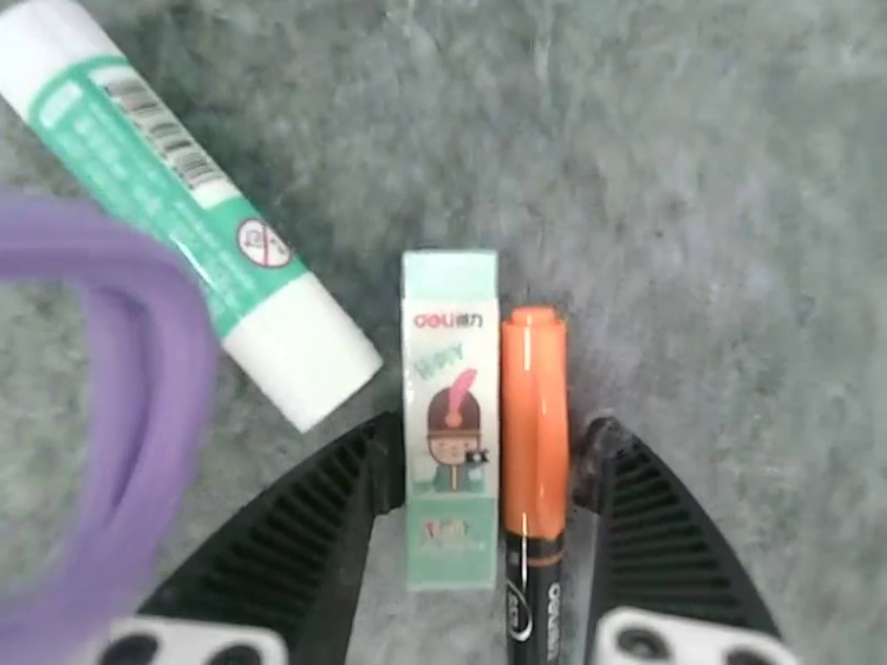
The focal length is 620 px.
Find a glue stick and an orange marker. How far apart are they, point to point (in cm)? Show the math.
Glue stick: pixel (182, 207), depth ≈ 10.2 cm
Orange marker: pixel (535, 444), depth ≈ 11.2 cm
Gap across the image ≈ 7.1 cm
Depth gap = 11.2 - 10.2 = 1.0 cm
Straight-line distance = √(gap across the image² + depth gap²) = √(7.1² + 1.0²) = 7.2 cm
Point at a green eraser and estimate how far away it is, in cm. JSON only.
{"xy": [452, 438], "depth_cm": 11.4}
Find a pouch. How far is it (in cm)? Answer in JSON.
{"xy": [126, 416], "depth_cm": 12.4}
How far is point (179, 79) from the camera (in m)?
0.12
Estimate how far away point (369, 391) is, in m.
0.12
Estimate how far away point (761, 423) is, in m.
0.12
